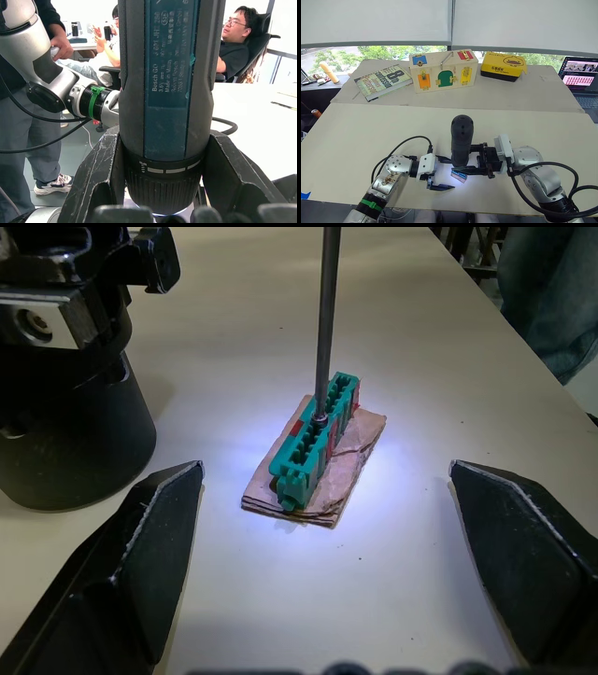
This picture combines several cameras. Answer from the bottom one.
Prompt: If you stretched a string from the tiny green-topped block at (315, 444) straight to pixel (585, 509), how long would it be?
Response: 7.8cm

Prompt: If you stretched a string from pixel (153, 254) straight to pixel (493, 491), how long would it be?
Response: 8.9cm

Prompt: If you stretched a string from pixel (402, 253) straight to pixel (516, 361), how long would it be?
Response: 13.3cm

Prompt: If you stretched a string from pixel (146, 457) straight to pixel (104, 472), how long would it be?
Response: 1.6cm

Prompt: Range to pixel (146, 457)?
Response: 11.7cm

